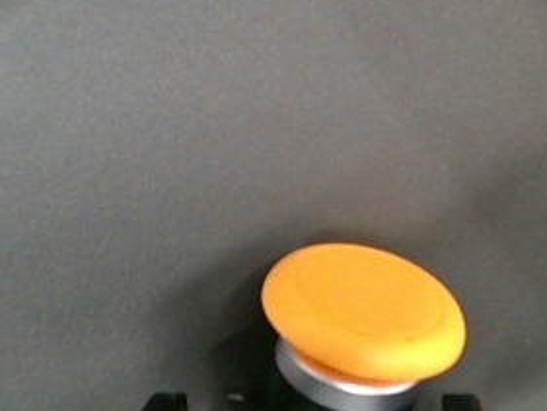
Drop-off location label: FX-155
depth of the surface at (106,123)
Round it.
15 cm.
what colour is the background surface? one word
Grey
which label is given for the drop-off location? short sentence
The drop-off location label is FX-155.
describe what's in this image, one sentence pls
A big round yellow-orange push button on a dark base sits on a plain grey surface, with dark gripper tips just visible at the bottom edge.
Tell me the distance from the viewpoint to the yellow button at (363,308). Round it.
14 cm.
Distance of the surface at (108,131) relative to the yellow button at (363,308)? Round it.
6 cm.
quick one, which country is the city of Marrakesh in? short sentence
Marrakesh is in Morocco.
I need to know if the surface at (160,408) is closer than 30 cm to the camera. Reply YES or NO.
YES.
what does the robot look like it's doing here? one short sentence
It looks like the gripper is lined up over a push button, probably to press it.
